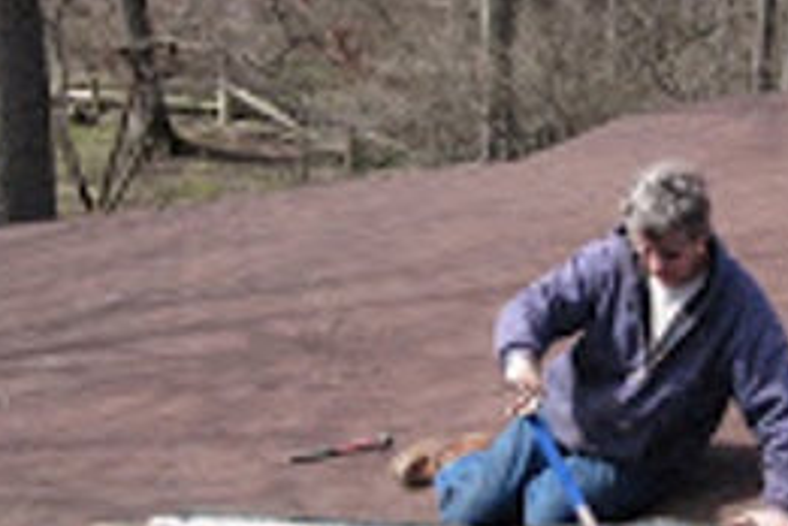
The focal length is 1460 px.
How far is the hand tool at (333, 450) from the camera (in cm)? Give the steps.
Opposite edges: (286, 458), (394, 440)
True size parallel to the image plane ≈ 39.3 cm
Size in the image = √((394 − 286)² + (458 − 440)²) = 109 px
Depth = focal length × true size ÷ size in the image = 1460 × 39.3 ÷ 109 = 526.4 cm
